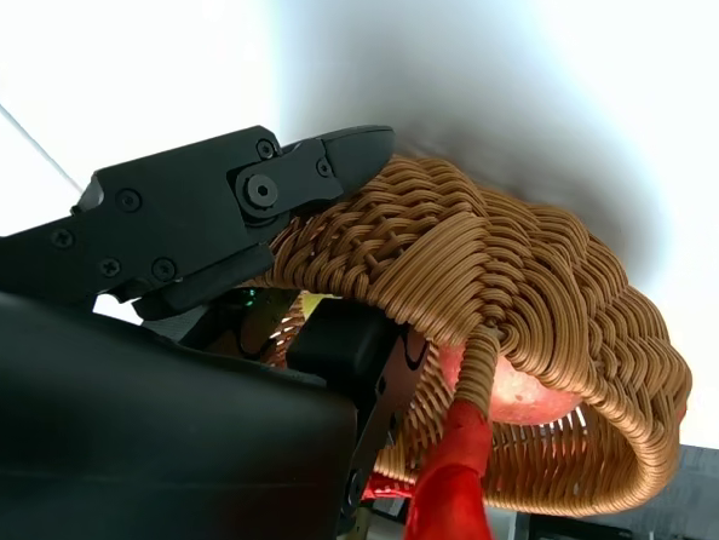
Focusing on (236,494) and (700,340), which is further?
(700,340)

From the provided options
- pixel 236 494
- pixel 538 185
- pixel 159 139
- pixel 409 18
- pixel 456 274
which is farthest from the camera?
pixel 159 139

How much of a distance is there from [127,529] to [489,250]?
4.40 inches

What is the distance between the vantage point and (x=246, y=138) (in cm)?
9.7

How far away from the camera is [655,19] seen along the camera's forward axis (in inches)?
5.73

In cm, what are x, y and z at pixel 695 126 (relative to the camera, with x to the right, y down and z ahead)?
(11.7, -5.0, 16.5)

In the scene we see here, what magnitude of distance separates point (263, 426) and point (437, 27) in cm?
15.1

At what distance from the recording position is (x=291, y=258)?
130 mm

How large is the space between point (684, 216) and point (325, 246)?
0.512ft

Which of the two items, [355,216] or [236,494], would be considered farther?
[355,216]

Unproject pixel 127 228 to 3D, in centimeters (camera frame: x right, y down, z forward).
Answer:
(-4.0, -0.7, 8.1)

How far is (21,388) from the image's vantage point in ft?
0.176

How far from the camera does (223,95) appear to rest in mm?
217

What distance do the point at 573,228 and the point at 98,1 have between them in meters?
0.209

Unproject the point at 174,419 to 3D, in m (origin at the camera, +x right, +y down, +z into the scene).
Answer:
(-0.025, 0.020, 0.063)

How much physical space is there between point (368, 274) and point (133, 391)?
2.90 inches

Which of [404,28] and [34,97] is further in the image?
[34,97]

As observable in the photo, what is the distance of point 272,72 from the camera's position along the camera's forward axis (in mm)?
200

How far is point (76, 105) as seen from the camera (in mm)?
251

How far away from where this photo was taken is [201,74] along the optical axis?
21.1cm

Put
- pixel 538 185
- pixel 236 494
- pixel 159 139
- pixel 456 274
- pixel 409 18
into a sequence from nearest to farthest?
pixel 236 494 < pixel 456 274 < pixel 409 18 < pixel 538 185 < pixel 159 139

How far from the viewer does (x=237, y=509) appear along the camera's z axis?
0.069 meters
